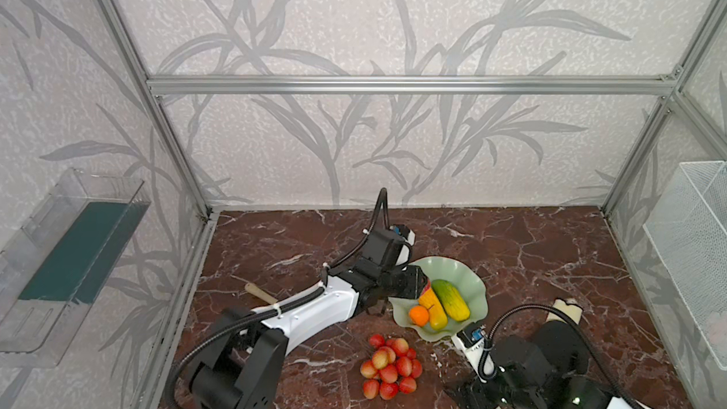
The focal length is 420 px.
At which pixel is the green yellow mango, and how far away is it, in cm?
(455, 307), 97.8 cm
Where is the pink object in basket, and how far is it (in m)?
(722, 332), 0.748 m
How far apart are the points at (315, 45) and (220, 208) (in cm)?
58.9
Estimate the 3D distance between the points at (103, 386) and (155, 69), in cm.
68.2
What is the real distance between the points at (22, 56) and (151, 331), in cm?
62.0
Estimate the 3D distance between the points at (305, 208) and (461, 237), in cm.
45.7
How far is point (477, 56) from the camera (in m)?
0.941
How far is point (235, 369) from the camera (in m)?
0.511
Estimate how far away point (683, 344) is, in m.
0.987
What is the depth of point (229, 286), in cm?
106.8
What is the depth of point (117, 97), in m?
0.889
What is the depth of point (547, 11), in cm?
86.8
